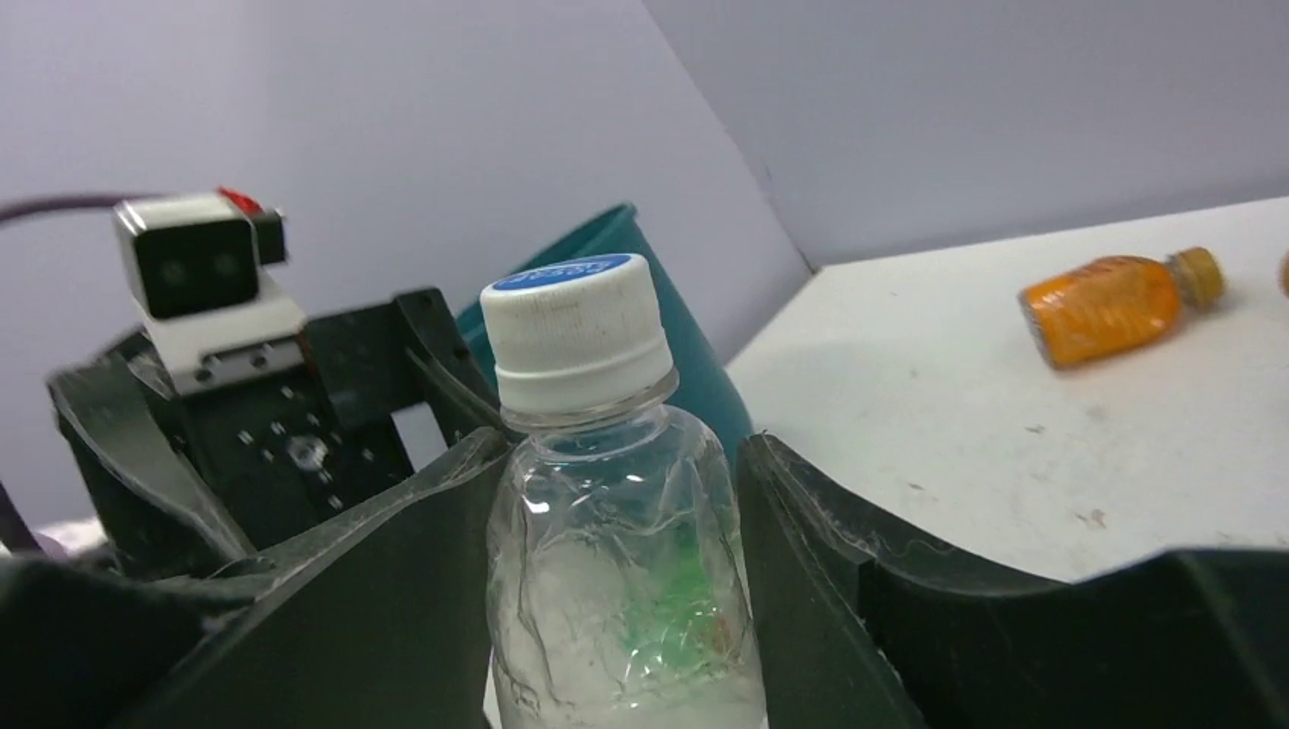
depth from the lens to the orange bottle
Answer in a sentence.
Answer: Measured from the camera, the orange bottle is 46.1 cm away.
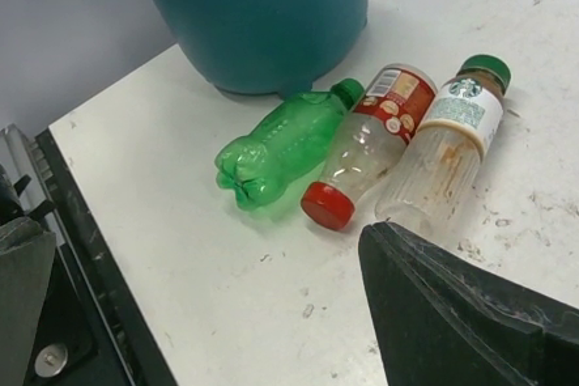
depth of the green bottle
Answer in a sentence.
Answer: Measured from the camera, the green bottle is 46.7 cm away.
